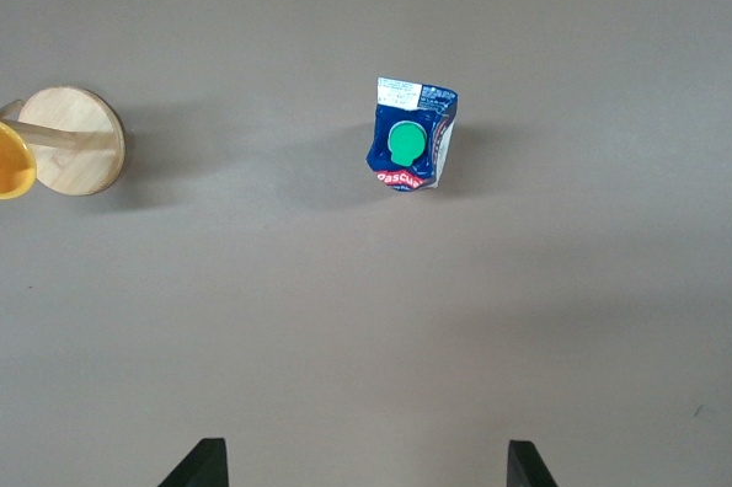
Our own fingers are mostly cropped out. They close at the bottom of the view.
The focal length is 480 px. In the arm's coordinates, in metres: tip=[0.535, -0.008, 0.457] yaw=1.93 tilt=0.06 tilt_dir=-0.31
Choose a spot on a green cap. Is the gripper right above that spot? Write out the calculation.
Green cap: pixel (409, 135)
Going straight down, the gripper lands at: (403, 291)
Error right in the picture ≈ 0.013 m
Error up in the picture ≈ 0.161 m
Picture right, in the arm's axes = (cos(yaw), sin(yaw)) = (cos(1.93), sin(1.93)) = (-0.352, 0.936)
Picture up, in the arm's axes = (-sin(yaw), cos(yaw)) = (-0.936, -0.352)
Move = error right * picture right + error up * picture up = 0.013 * (-0.352, 0.936) + 0.161 * (-0.936, -0.352) = (-0.155, -0.045) m
Goal = tip + move = (0.535, -0.008) + (-0.155, -0.045) = (0.380, -0.053) m
Distance to move = sqrt((-0.155)^2 + (-0.045)^2) = 0.161 m
Lined up (within 0.02 m)? 0.161 >= 0.02, so no
